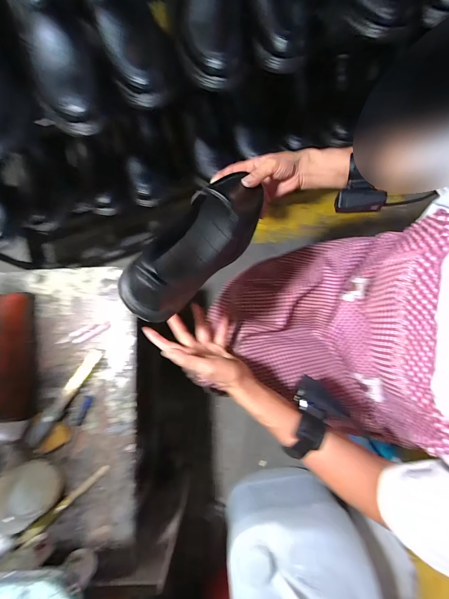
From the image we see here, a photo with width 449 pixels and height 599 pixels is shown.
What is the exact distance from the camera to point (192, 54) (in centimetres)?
38.2

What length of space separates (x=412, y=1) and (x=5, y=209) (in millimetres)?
788

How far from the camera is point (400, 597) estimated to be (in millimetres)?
612

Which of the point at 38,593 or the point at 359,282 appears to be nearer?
the point at 38,593

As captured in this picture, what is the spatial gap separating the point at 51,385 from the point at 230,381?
394mm

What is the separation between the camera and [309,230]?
993 millimetres

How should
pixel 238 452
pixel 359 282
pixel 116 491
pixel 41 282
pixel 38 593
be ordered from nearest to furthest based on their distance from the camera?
pixel 38 593, pixel 359 282, pixel 116 491, pixel 41 282, pixel 238 452

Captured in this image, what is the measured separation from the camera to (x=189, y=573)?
0.68 meters

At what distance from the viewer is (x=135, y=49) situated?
0.37m

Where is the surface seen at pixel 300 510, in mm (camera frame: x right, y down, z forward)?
(172, 476, 604)

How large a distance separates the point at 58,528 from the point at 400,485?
1.791ft

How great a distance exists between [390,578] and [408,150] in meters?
0.98

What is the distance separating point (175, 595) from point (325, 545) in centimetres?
40.0

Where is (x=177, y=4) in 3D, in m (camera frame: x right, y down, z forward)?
(-0.065, -0.408, 0.370)

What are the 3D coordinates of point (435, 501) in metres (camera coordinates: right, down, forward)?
(0.205, 0.196, 0.260)

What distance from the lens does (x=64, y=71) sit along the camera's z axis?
0.34 metres

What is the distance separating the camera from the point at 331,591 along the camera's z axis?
1.714 ft

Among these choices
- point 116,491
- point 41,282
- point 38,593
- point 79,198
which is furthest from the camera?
point 79,198

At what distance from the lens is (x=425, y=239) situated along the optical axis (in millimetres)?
263

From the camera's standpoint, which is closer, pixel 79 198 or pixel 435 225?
pixel 435 225

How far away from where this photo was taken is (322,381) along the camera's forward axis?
17.56 inches

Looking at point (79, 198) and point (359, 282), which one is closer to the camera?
point (359, 282)

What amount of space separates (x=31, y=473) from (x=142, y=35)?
704 mm
